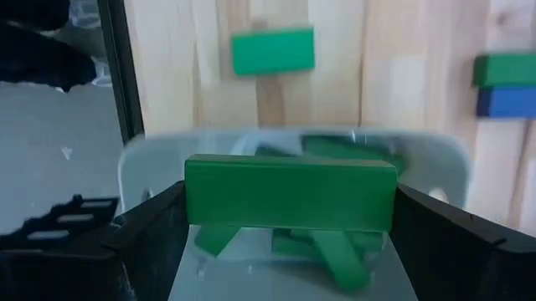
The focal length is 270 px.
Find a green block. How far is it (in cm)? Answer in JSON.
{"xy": [270, 51], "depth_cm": 19.9}
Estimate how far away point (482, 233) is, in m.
0.07
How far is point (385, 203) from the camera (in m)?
0.10
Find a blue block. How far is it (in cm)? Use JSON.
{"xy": [505, 103], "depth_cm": 19.8}
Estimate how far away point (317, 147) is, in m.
0.21
